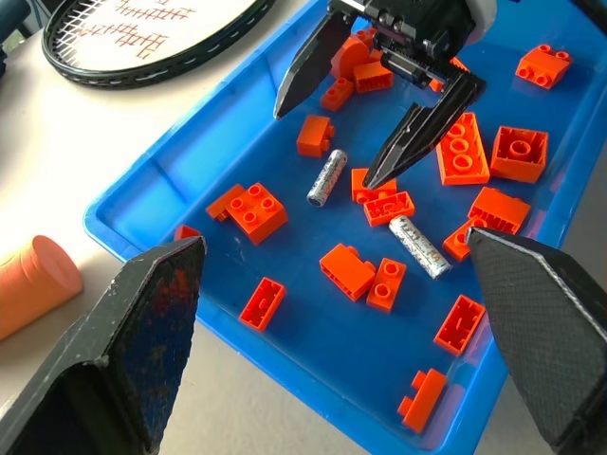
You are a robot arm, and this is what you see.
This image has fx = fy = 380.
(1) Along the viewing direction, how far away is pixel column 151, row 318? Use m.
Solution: 0.066 m
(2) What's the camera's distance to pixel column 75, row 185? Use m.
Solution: 0.330 m
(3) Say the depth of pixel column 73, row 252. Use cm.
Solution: 28.8 cm
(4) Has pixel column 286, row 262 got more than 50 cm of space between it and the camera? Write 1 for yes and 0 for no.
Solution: 0
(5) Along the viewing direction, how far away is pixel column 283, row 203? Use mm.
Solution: 273 mm
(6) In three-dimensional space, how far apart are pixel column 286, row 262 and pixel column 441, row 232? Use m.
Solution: 0.101 m
